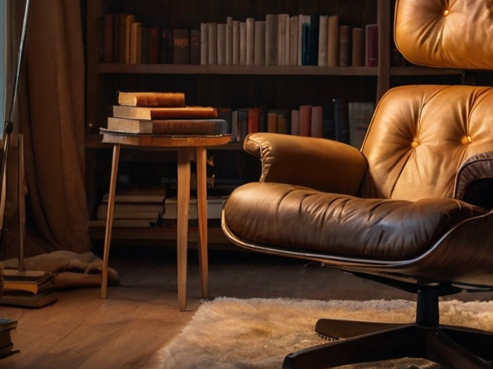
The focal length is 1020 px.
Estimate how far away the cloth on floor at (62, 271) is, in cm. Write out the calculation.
Edges: (2, 262), (119, 279)
True span: about 39.4 cm
Span in pixels = sqrt((119 - 2)^2 + (279 - 262)^2) = 118 px
Depth = focal length * true span / span in pixels = 1020 * 39.4 / 118 = 340.6 cm
